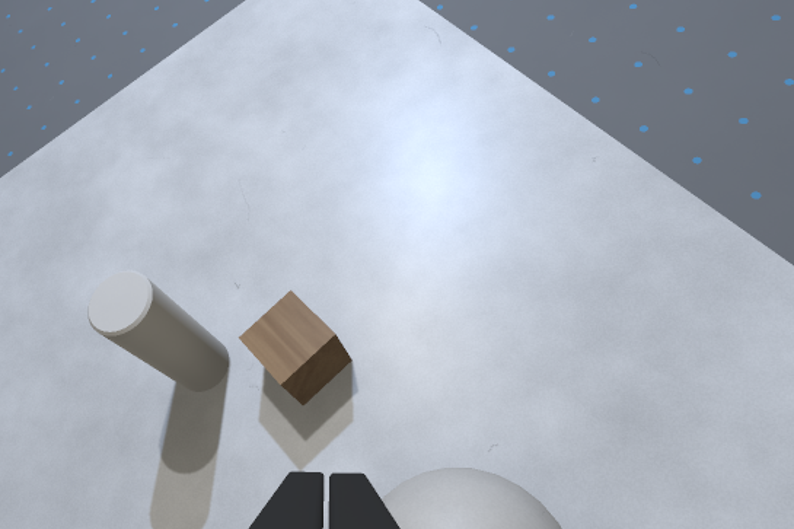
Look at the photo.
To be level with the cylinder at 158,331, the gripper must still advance 0.10 m.
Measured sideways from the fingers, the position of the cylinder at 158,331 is 0.06 m left.
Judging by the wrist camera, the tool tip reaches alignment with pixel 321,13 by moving up.
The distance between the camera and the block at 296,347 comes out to 0.22 m.
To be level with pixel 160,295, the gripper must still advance 0.11 m.
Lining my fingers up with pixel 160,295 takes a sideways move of 0.06 m left.
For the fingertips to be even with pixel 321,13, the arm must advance 0.29 m.
